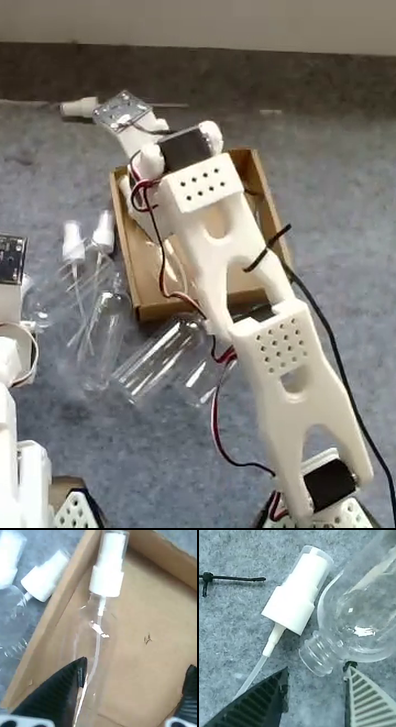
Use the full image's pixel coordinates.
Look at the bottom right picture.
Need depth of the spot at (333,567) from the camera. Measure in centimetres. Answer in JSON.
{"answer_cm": 14.9}

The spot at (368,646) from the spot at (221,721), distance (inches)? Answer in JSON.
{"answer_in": 3.1}

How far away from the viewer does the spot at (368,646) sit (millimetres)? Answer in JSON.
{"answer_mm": 138}

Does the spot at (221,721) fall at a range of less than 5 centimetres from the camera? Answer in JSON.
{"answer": false}

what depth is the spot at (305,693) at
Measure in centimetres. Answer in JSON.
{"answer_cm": 14.7}

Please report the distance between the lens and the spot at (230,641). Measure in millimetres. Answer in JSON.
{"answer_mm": 159}

